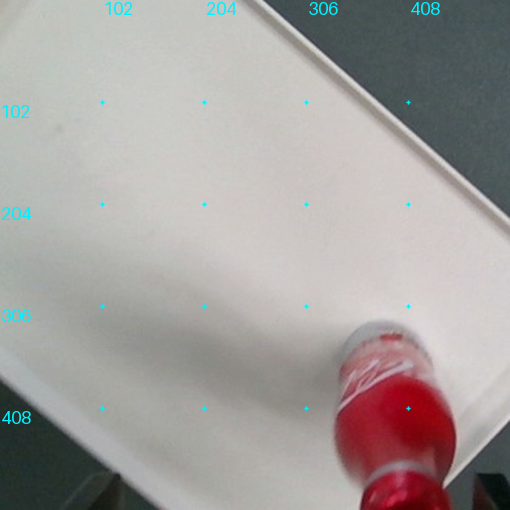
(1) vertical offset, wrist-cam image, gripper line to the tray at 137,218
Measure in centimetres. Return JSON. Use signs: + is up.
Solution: {"up_cm": 6.5}
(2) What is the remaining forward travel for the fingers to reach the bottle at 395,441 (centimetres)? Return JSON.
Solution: {"estimate_cm": 5.1}
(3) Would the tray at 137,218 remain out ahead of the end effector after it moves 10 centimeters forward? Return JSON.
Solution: {"estimate": true}
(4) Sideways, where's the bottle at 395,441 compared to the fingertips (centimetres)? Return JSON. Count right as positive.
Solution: {"right_cm": 3.2}
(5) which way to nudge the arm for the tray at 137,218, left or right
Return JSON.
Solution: {"estimate": "left"}
